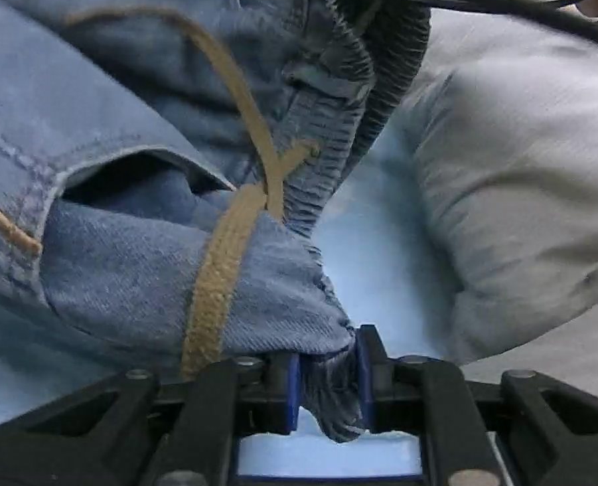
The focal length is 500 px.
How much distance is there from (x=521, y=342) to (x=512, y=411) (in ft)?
0.60

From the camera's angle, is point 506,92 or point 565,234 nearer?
point 565,234

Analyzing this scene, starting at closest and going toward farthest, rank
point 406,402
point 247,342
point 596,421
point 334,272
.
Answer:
point 596,421, point 406,402, point 247,342, point 334,272

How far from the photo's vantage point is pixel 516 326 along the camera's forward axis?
25.2 cm

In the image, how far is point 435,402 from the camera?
0.280ft

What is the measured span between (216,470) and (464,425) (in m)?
0.04

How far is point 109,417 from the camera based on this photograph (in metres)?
0.08

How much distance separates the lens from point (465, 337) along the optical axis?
0.29 meters

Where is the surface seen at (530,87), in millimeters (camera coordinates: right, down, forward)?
(171, -115, 325)

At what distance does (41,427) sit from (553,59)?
0.41 meters

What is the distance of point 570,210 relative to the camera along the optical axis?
0.28 meters

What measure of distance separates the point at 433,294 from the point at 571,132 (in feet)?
0.50

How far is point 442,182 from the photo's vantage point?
1.040 ft

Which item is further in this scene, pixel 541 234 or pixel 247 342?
pixel 541 234

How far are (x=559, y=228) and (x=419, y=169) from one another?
11.0 cm

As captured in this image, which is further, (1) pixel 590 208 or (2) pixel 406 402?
(1) pixel 590 208

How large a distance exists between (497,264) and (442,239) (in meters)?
0.05

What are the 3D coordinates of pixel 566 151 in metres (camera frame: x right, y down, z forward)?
(0.179, -0.060, 0.293)

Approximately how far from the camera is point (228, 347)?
0.407ft

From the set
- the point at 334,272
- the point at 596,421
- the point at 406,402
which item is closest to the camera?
the point at 596,421

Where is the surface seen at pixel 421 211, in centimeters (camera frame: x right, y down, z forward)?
(9.2, -2.3, 36.3)

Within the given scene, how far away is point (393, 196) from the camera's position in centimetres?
35.7

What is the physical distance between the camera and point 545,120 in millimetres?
306
